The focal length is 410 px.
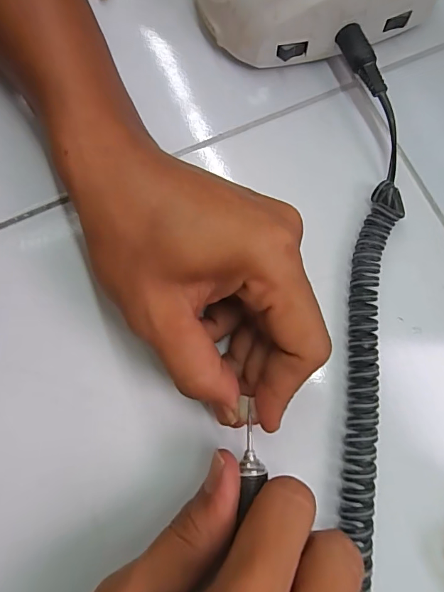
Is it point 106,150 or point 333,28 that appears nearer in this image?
point 106,150

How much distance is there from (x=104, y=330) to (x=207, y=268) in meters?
0.092

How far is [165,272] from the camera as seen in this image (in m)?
0.170

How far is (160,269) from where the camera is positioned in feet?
0.559

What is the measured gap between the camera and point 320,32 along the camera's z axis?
0.215 m

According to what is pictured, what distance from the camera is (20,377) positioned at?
23.4 cm

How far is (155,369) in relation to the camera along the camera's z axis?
23.3 cm

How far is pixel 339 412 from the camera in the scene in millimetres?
230

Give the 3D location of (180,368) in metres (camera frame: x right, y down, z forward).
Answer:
(-0.017, 0.028, 0.188)

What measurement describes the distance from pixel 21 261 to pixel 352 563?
213 millimetres

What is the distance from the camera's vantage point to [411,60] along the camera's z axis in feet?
0.808

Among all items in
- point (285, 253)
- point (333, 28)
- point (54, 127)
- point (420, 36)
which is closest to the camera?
point (285, 253)

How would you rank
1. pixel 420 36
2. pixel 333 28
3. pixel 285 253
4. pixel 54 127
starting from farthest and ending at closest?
pixel 420 36
pixel 333 28
pixel 54 127
pixel 285 253

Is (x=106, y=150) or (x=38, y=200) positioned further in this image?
(x=38, y=200)

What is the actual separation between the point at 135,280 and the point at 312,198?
126 mm

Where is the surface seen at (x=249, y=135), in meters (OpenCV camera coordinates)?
(0.018, -0.103, 0.246)

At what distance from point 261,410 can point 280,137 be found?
15.8cm

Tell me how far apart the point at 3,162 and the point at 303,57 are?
0.638 ft

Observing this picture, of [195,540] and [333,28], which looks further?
[333,28]

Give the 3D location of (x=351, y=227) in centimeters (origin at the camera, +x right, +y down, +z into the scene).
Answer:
(7.6, -4.2, 23.6)

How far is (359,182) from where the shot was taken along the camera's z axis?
0.785 feet

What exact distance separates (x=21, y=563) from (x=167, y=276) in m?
0.158

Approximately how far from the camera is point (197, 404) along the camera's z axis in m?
0.230
